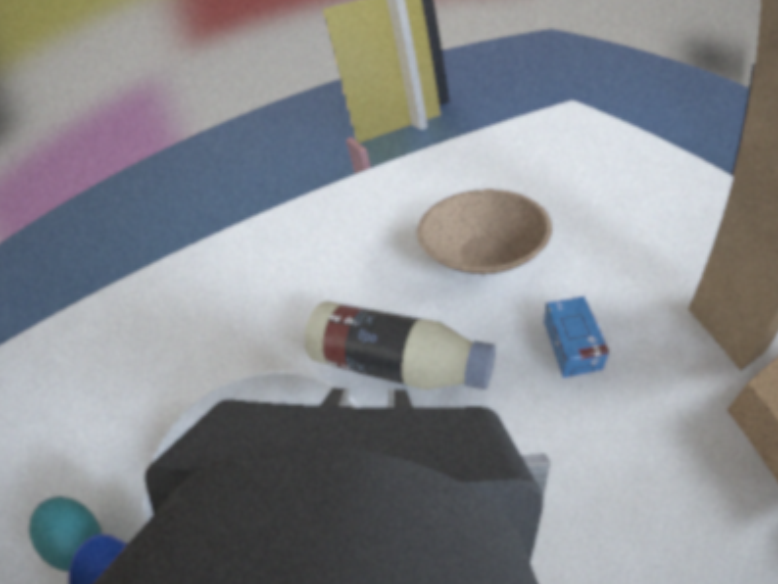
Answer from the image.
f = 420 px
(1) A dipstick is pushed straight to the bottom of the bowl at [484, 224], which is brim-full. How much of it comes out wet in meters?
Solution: 0.03 meters
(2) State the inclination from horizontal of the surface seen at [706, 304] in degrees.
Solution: 90 deg
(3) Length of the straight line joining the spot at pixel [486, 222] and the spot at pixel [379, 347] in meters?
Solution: 0.18 meters
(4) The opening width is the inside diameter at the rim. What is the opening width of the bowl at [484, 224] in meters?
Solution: 0.11 meters
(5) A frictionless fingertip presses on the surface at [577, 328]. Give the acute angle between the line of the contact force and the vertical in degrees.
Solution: 0 deg
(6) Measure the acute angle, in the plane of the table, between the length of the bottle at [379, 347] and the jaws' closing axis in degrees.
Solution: 22 deg
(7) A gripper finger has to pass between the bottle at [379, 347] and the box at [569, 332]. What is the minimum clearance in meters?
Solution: 0.04 meters
